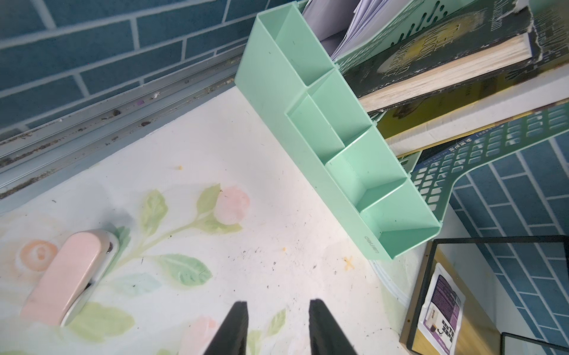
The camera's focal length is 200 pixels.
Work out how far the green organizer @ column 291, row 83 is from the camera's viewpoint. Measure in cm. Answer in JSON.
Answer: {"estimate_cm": 21.9}
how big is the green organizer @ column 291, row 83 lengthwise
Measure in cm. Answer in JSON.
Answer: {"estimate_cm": 33.3}
